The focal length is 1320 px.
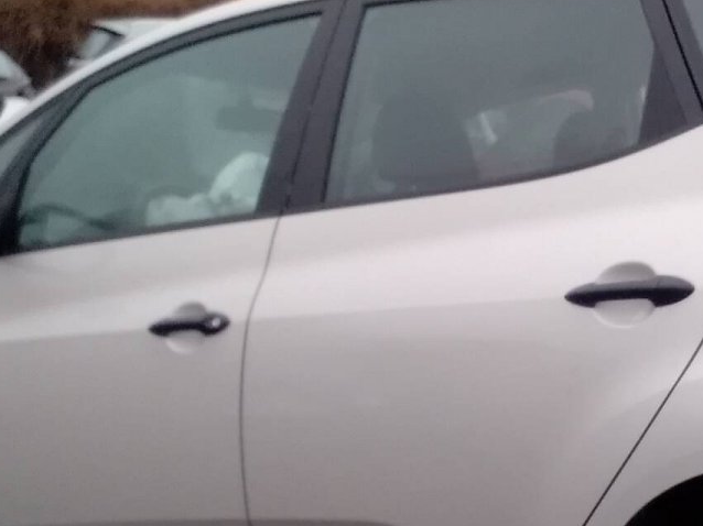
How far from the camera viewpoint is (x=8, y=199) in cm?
327

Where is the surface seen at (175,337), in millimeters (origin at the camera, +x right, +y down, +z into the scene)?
(-356, 155, 2771)

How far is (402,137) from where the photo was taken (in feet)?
8.77

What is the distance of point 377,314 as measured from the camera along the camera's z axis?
2470mm

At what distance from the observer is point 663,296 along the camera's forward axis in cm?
214

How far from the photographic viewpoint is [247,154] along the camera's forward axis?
9.49 feet

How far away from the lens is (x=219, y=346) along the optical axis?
269 cm

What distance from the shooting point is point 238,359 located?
265cm

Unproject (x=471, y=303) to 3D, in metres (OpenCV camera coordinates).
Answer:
(0.21, 0.07, 2.35)

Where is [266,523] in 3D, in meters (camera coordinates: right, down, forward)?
(-0.17, 0.52, 2.67)

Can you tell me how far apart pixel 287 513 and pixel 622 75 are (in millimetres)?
1068

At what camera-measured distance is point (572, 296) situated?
2.23 m

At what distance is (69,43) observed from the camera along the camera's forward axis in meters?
22.6
